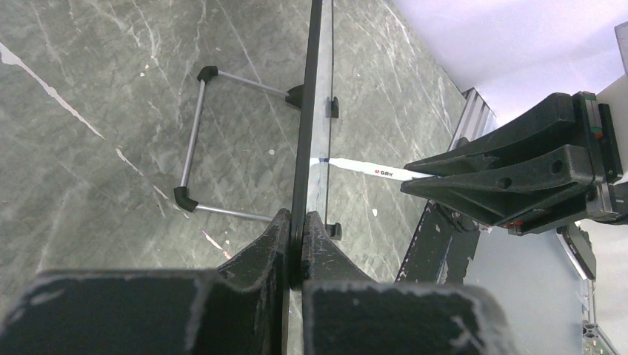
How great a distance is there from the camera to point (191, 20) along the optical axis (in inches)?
13.70

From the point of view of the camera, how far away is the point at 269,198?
0.34 m

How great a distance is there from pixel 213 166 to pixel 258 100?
0.10 m

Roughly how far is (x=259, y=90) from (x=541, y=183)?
29.1cm

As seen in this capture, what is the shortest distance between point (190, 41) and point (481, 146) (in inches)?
11.92

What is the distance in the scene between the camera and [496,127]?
28.85 inches

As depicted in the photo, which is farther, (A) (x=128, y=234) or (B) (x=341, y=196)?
(B) (x=341, y=196)

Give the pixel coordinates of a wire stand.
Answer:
(197,113)

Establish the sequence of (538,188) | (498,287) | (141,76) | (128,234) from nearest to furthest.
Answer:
(538,188), (128,234), (141,76), (498,287)

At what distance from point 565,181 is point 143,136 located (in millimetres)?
313

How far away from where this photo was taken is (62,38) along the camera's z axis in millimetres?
268

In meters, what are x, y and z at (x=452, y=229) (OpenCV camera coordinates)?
(0.219, 0.079, 0.502)

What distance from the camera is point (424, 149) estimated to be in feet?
1.76

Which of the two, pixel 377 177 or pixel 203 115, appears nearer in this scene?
pixel 203 115

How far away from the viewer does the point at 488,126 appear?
0.71m

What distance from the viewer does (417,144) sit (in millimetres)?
527

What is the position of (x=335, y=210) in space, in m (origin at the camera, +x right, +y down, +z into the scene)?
(0.026, 0.037, 0.382)

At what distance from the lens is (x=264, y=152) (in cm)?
35.0
